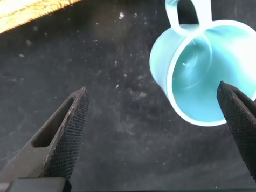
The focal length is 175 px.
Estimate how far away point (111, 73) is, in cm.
20.9
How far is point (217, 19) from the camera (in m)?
0.205
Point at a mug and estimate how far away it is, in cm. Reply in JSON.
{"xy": [207, 70], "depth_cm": 19.6}
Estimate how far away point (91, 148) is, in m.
0.240
